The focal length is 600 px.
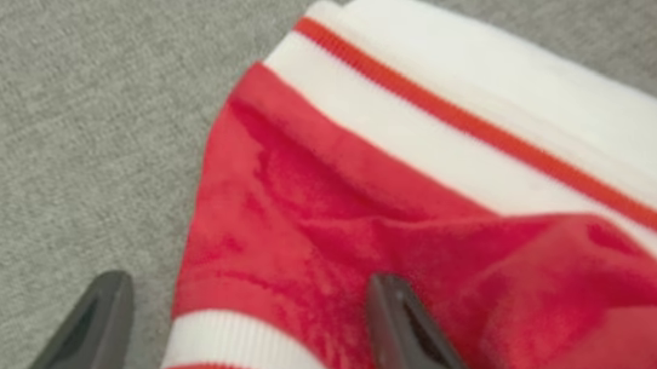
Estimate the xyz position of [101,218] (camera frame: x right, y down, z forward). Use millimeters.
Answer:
(-41, 6, 103)

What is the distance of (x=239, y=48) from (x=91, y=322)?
0.220 feet

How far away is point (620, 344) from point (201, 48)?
0.092 m

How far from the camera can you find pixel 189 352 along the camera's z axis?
8.5cm

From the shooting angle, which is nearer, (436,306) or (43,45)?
(436,306)

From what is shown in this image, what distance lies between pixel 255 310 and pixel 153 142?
0.042 meters

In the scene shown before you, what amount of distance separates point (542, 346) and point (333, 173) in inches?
1.68

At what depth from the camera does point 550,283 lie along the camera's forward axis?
89mm

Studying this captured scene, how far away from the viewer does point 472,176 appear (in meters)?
0.104

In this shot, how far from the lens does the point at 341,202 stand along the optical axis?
0.106 metres

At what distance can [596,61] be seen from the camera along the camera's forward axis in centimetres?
12.7

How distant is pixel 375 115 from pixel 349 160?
0.010m

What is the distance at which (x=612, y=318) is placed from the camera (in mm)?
87

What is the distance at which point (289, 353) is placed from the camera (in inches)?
3.47

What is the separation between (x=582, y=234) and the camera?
92 millimetres

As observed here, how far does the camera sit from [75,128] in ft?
0.373

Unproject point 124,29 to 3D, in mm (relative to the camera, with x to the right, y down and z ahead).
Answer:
(-44, -34, 128)

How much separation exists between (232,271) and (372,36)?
0.170 ft

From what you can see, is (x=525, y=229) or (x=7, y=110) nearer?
(x=525, y=229)

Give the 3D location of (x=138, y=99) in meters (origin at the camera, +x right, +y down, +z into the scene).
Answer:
(-0.038, -0.017, 0.118)

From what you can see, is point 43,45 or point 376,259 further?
point 43,45
